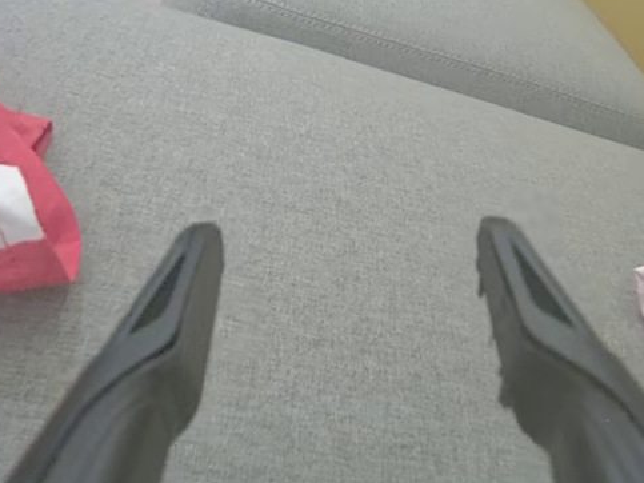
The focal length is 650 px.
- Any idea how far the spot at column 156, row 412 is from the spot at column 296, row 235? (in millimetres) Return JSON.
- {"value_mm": 195}
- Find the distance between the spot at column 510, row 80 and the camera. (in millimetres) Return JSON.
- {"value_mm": 632}
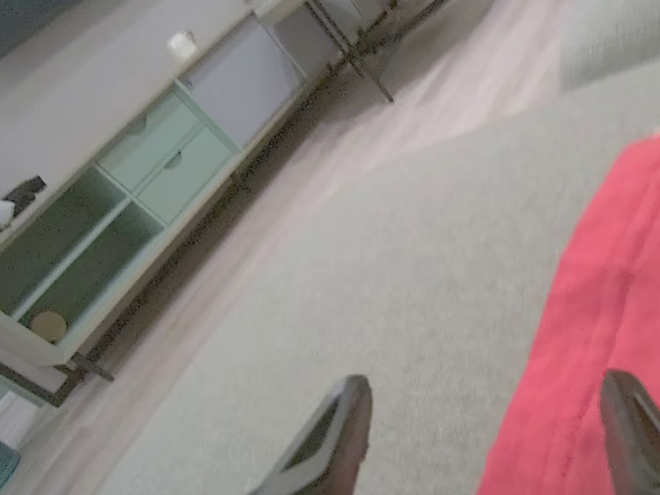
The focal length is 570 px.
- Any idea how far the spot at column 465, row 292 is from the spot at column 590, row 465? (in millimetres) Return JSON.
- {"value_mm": 169}
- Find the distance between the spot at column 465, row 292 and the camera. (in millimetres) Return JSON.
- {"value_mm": 266}
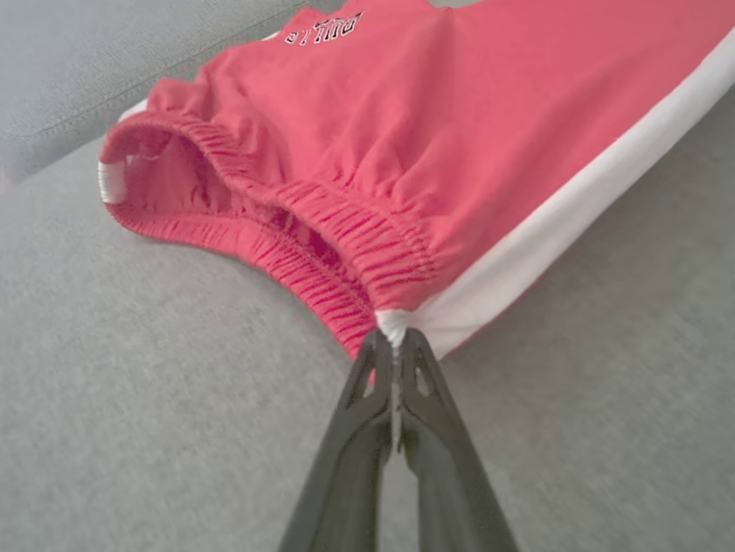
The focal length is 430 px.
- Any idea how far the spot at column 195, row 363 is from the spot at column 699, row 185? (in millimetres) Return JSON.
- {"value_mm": 216}
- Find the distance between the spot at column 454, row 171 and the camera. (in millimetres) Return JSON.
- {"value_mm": 158}
